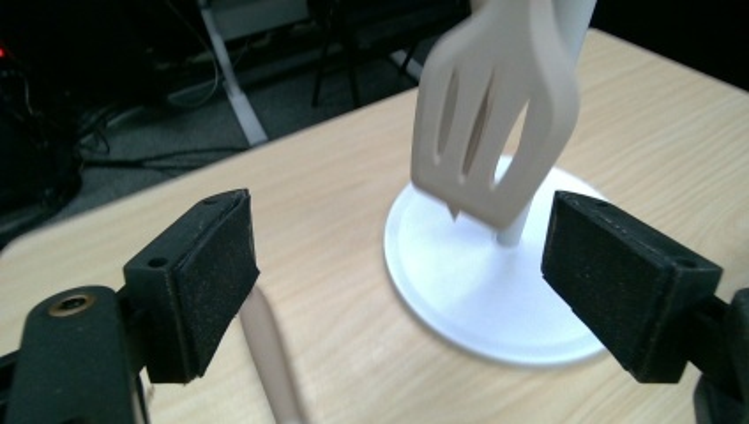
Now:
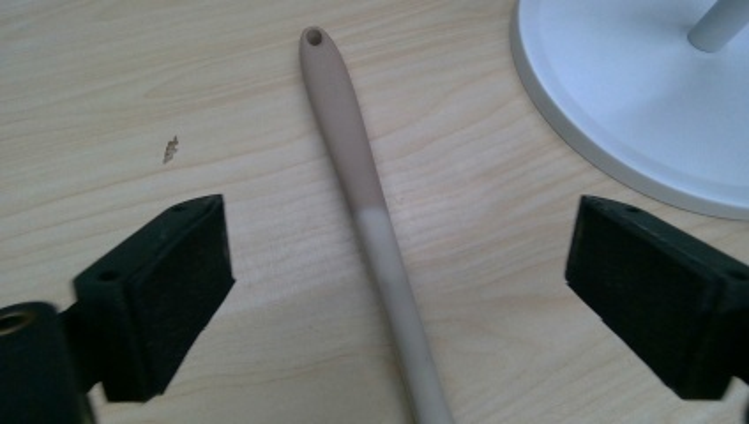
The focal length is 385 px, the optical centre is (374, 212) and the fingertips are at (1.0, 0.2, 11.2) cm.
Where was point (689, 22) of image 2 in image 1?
[496, 227]
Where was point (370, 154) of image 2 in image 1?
[289, 374]
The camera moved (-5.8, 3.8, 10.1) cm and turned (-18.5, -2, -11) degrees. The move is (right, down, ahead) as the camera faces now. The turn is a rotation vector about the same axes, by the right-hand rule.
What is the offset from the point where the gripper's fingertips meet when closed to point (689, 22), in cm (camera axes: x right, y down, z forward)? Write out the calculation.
In image 1: (496, 227)
Lens distortion: small
Without the rotation = (496, 227) rotated by (18.5, 2, 11) degrees = (522, 126)
Parallax in x = 522 − 689 = -167 px
Pixels from centre = 522 − 374 = 148 px
Depth = (focal length × move right − pixels from centre × move ahead) ÷ parallax = (385 × (-5.8) − 148 × 10.1) ÷ (-167) = (-2233 − 1494.8) ÷ (-167) = -3727.8 ÷ (-167) = 22.3 cm
Right of the camera ≈ 18.5 cm
Down from the camera ≈ -11.1 cm
From the fingertips = (right, down, depth) − fingertips = (18.5, -11.1, 22.3) − (1.0, 0.2, 11.2) = (17.5, -11.3, 11.1) cm
Is that point where the fingertips would close? no
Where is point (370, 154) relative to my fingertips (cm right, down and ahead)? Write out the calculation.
In image 1: (289, 374)
Lens distortion: small
Without the rotation = (289, 374) rotated by (18.5, 2, 11) degrees = (293, 225)
Parallax in x = 293 − 370 = -77 px
Pixels from centre = 293 − 374 = -81 px
Depth = (focal length × move right − pixels from centre × move ahead) ÷ parallax = (385 × (-5.8) − (-81) × 10.1) ÷ (-77) = (-2233 − (-818.1)) ÷ (-77) = -1414.9 ÷ (-77) = 18.4 cm
Right of the camera = (x − centre x) × depth ÷ focal length = (370 − 374) × 18.4 ÷ 385 = -0.2 cm
Down from the camera = (y − centre y) × depth ÷ focal length = (154 − 212) × 18.4 ÷ 385 = -2.8 cm
From the fingertips = (right, down, depth) − fingertips = (-0.2, -2.8, 18.4) − (1.0, 0.2, 11.2) = (-1.2, -3.0, 7.2) cm
Is that point where the fingertips would close? no
